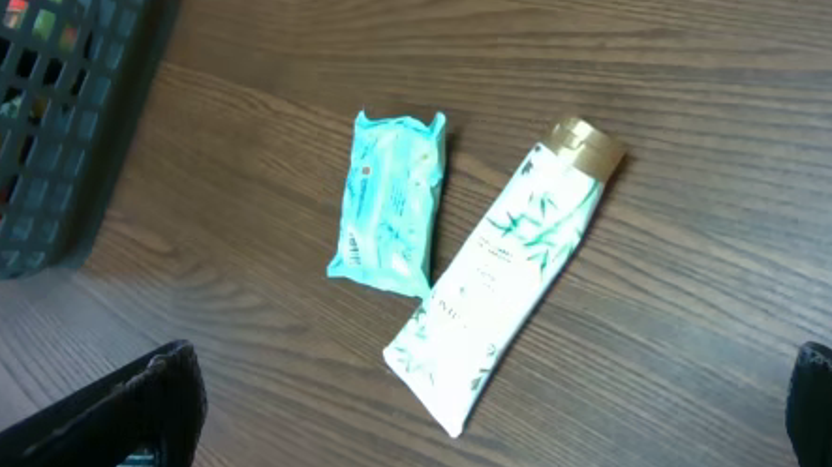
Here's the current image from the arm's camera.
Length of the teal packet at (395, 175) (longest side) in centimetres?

12.1 cm end to end.

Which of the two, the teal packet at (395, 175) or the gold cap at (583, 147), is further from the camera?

I think the teal packet.

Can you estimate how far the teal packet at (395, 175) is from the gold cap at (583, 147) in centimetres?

They're about 14.2 cm apart.

